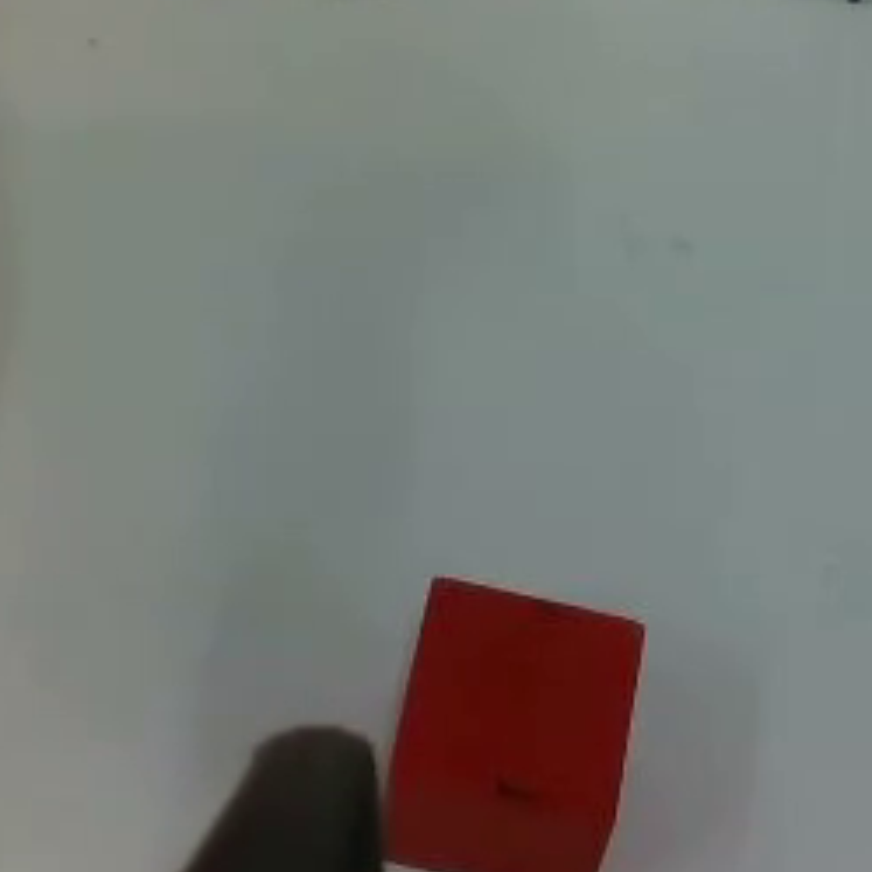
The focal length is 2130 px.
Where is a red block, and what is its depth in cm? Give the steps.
Pixel: (516, 737)
Edge pixels: (401, 716), (623, 765)
Span in pixels = √((623 - 401)² + (765 - 716)²) = 227 px
True span ≈ 4.9 cm
Depth = focal length · true span / span in pixels = 2130 · 4.9 / 227 = 46.0 cm
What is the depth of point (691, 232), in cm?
62.5
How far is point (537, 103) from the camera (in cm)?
65.1
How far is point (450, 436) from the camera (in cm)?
57.1
